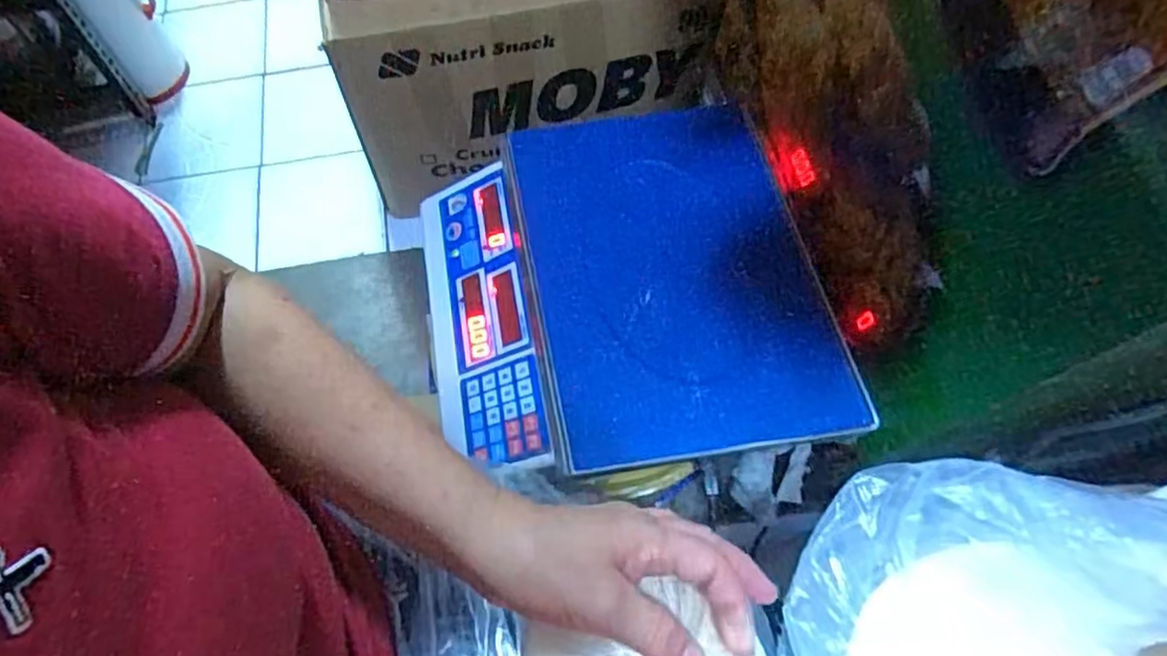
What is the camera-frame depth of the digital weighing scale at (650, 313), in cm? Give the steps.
Opposite edges: (439, 407), (849, 348)
True span parallel to the image plane ~ 34.7 cm
Apparent span = sqrt((849 - 439)**2 + (407 - 348)**2) = 414 px
Focal length ~ 680 px
Distance from the camera = focal length * true span / apparent span = 680 * 34.7 / 414 = 57.0 cm
